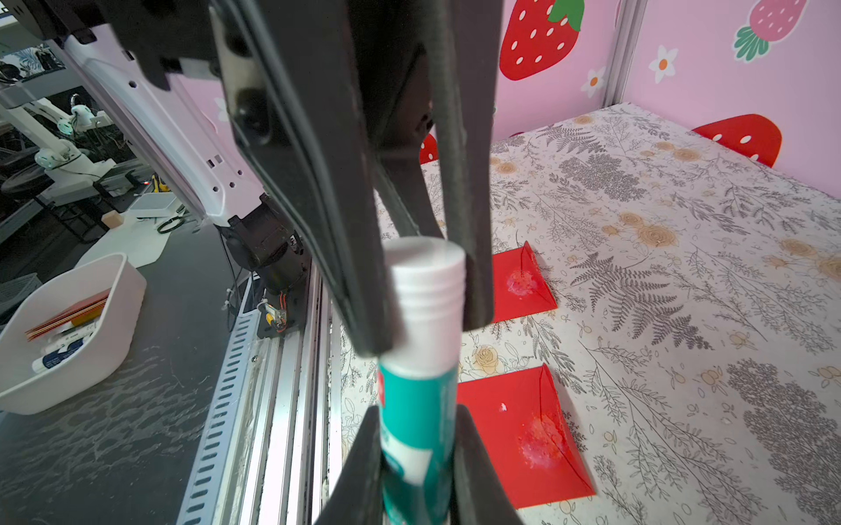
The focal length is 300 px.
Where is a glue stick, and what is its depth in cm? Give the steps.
Pixel: (422, 485)
Endpoints: (378, 379), (456, 382)
Span in pixels = sqrt((456 - 378)^2 + (382 - 379)^2) = 78 px
True span: about 1.8 cm
Distance = focal length * true span / span in pixels = 300 * 1.8 / 78 = 6.9 cm
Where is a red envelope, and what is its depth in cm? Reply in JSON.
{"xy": [524, 298], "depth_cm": 39.7}
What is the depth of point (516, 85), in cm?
68.7
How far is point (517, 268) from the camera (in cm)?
43.2
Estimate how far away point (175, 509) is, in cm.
30.9
